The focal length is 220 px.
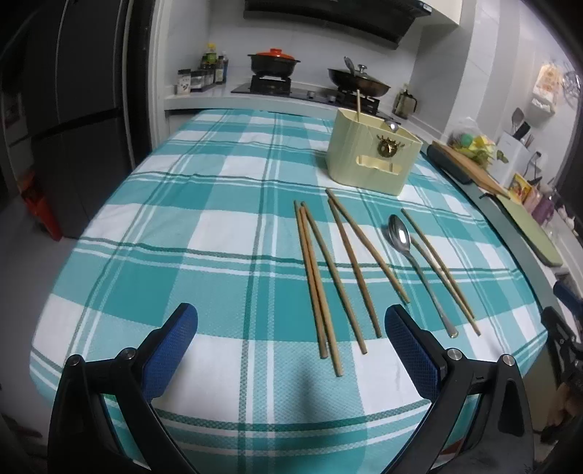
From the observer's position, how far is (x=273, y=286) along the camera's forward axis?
0.732 feet

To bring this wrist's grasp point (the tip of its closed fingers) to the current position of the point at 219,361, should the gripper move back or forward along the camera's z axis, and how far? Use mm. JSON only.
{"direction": "forward", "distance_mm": 28}

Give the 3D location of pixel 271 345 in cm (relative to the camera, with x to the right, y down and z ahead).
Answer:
(-1.6, 8.9, 17.7)

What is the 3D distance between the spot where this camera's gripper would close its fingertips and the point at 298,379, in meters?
0.082

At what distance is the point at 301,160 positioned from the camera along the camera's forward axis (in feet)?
1.460

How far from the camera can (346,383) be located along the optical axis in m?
0.158

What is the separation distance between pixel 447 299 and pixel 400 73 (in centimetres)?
144.6

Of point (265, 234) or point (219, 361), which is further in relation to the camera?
point (265, 234)

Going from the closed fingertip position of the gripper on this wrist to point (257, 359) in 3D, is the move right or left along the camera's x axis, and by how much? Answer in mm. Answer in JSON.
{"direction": "left", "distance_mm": 26}

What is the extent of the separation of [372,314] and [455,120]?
113.5cm

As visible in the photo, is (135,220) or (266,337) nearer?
(266,337)

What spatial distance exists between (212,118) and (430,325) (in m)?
0.745

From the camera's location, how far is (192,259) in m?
0.229

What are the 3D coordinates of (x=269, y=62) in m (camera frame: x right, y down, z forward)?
(-0.086, -0.772, 0.747)

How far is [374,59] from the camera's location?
0.951 metres

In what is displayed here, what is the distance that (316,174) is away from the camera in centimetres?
41.5

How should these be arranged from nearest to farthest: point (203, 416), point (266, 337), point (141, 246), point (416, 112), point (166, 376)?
point (166, 376) < point (203, 416) < point (266, 337) < point (141, 246) < point (416, 112)

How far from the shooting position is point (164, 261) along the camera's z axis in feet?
0.721

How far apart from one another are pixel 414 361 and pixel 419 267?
0.239 metres

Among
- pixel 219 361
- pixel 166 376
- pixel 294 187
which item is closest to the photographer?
pixel 166 376

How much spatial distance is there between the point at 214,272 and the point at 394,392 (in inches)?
8.37

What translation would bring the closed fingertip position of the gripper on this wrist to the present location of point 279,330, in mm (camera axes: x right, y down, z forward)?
(-9, 44, 58)

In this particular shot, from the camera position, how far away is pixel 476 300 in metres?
0.246

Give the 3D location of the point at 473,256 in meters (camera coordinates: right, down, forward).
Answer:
(0.351, 0.028, 0.323)

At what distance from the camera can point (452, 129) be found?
796 mm

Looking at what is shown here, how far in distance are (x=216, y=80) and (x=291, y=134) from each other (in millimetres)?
777

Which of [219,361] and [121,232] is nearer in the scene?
[219,361]
